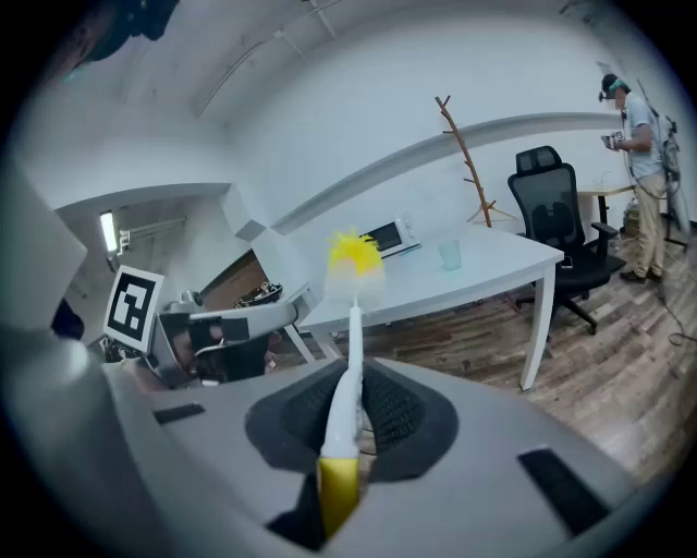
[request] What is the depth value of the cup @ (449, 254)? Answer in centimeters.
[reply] It's 51.8 centimeters away.
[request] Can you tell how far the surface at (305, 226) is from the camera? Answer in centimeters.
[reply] I'd estimate 165.4 centimeters.
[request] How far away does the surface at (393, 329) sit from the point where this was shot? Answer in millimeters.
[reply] It's 1525 millimeters away.
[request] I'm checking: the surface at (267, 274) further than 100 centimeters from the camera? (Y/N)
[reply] Y
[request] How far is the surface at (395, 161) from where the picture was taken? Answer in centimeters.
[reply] 123.1 centimeters or so.
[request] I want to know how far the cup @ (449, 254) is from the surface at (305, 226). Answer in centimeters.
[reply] It's about 148.6 centimeters.
